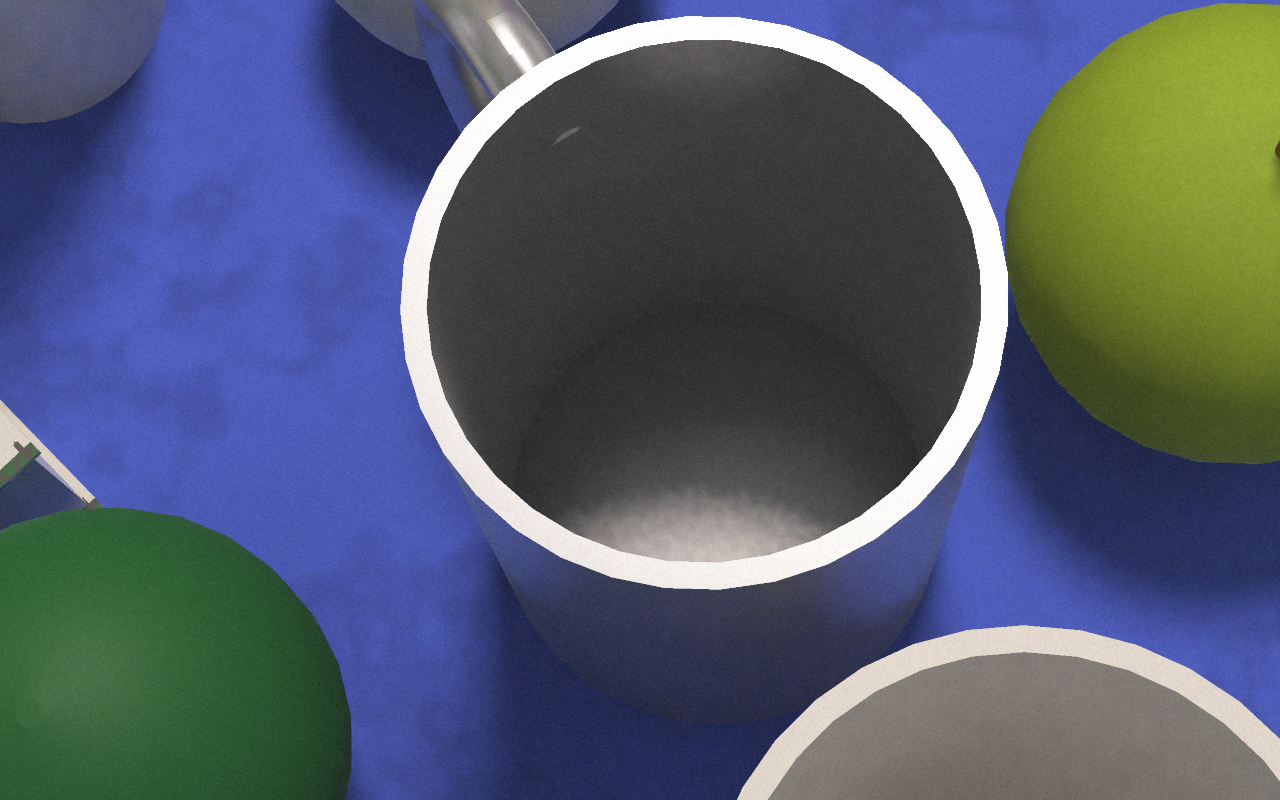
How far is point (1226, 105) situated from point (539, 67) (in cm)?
9.6

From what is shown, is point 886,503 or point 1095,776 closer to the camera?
point 886,503

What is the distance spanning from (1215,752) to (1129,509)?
0.094 meters

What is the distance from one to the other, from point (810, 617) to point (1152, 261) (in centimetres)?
7.0

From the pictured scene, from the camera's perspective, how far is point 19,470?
317 mm

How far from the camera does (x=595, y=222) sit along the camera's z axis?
305 millimetres

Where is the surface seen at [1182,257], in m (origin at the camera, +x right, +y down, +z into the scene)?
(0.071, -0.019, 0.293)

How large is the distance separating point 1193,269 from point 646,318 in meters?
0.092

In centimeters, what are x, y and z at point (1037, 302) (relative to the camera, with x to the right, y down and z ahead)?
(5.6, -1.4, 31.2)

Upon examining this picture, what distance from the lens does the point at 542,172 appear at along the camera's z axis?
28.0 centimetres

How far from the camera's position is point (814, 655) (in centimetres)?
29.4

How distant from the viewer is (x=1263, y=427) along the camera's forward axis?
303 millimetres

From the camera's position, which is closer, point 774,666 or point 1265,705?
point 774,666

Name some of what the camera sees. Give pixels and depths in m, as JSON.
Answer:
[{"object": "mug", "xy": [700, 345], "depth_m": 0.348}]

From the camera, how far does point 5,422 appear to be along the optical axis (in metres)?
0.319

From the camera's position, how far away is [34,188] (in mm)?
366

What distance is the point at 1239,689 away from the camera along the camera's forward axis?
0.332m

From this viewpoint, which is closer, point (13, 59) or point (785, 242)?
point (785, 242)
